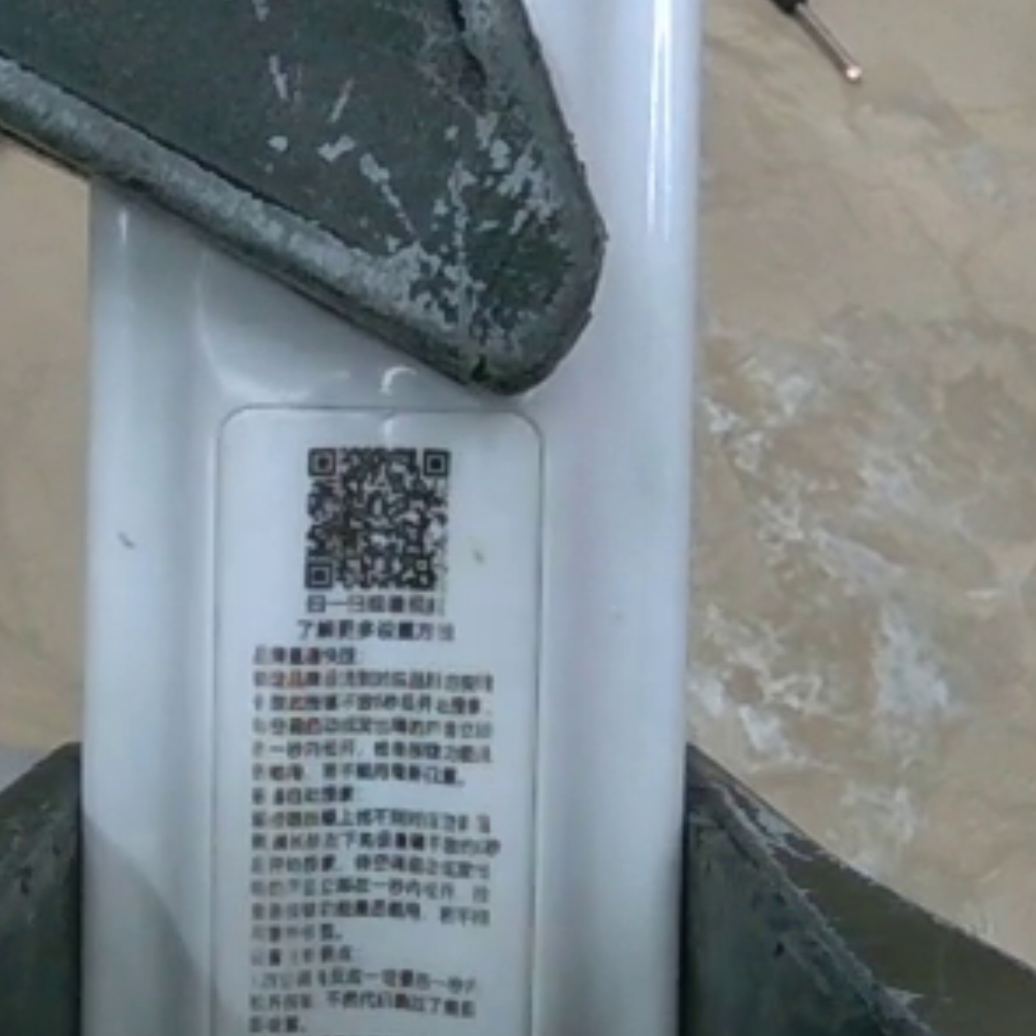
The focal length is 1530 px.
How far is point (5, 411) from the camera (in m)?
0.351
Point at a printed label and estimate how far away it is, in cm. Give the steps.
Position in the image: (383, 502)
Endpoints: (219, 777), (534, 783)
Size in the image = sqrt((534 - 219)^2 + (783 - 777)^2) = 315 px
Actual size ≈ 2.3 cm
Depth = focal length * actual size / size in the image = 1530 * 2.3 / 315 = 11.2 cm
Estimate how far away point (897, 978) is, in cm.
8.5
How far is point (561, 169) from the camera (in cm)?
10.3
